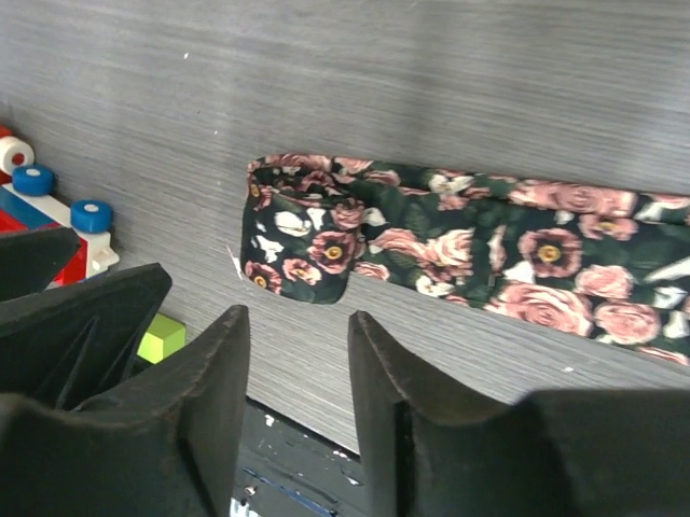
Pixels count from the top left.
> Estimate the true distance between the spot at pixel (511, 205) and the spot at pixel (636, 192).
Around 4.6 centimetres.
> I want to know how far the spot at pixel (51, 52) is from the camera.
Around 30.0 centimetres.
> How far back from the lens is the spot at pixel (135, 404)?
Around 7.1 centimetres.
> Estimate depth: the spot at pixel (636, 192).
Around 19.4 centimetres.
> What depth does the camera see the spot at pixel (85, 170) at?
Around 32.4 centimetres.
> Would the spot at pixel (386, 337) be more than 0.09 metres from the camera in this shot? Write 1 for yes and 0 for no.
1
